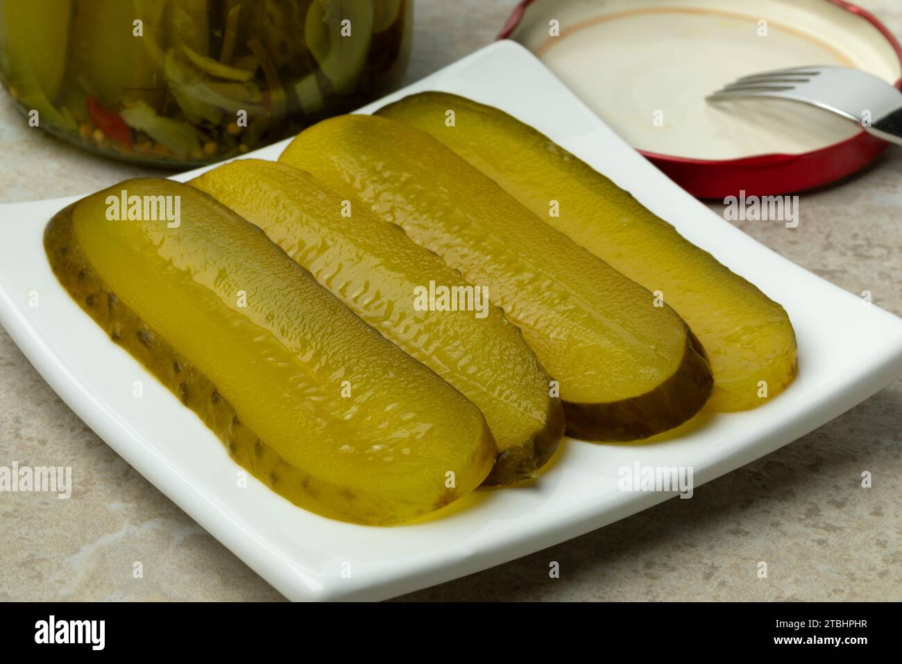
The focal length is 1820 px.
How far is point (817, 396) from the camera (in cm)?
34.9
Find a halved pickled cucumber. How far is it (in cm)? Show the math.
Position in the image: (271, 357)
Edge pixels: (62, 212), (463, 494)
Size in the image = √((463 - 62)² + (494 - 212)²) = 490 px
True size ≈ 9.1 cm
Depth = focal length × true size / size in the image = 1820 × 9.1 / 490 = 33.8 cm
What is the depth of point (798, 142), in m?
0.450
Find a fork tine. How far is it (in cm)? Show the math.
Position in the image: (785, 72)
Edge pixels: (737, 78), (821, 69)
Size in the image = √((821 - 737)² + (78 - 69)²) = 84 px
True size ≈ 2.1 cm
Depth = focal length × true size / size in the image = 1820 × 2.1 / 84 = 45.5 cm
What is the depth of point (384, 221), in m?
0.371
